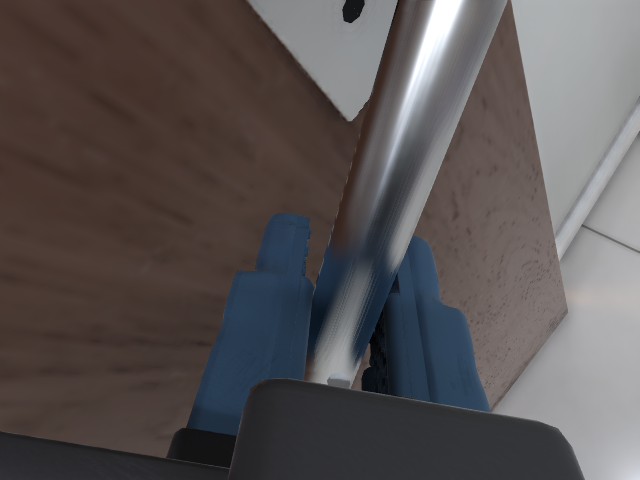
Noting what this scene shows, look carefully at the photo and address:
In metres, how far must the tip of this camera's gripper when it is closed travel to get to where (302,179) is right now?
0.05

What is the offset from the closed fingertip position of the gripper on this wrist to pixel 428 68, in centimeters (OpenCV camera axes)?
(1.1, -3.3, -7.0)

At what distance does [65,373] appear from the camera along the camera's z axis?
162 mm

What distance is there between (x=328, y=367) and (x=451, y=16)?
0.268ft

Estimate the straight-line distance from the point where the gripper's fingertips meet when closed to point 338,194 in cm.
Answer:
6.2

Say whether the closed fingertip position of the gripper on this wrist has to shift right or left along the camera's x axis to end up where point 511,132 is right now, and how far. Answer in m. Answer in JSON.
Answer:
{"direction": "right", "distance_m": 0.096}

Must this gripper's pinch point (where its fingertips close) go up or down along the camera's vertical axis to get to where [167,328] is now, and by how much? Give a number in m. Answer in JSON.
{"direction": "down", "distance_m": 0.020}

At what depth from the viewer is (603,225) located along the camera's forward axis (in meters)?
1.02

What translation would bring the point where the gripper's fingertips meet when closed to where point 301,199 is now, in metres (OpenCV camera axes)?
(-0.012, -0.021, 0.041)

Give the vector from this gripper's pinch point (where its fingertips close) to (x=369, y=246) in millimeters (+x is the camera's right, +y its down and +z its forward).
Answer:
(3, -6, -51)

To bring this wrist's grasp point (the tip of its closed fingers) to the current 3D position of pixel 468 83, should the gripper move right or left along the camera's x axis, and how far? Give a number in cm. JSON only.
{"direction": "right", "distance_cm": 1.8}

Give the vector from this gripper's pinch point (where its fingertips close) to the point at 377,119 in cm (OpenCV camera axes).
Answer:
(0.4, -2.7, -6.2)

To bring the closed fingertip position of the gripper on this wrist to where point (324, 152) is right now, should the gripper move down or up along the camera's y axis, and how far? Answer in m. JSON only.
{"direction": "up", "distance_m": 0.036}

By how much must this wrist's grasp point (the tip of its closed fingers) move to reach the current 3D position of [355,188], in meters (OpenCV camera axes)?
(0.001, -0.017, -0.054)

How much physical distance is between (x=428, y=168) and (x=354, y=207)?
0.01 m

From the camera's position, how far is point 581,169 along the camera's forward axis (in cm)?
87.0

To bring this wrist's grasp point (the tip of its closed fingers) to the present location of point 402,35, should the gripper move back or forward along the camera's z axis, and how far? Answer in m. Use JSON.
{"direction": "back", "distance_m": 0.069}

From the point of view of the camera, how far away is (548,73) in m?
0.54

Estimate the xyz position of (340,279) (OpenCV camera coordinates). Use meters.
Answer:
(0.004, 0.008, 0.114)
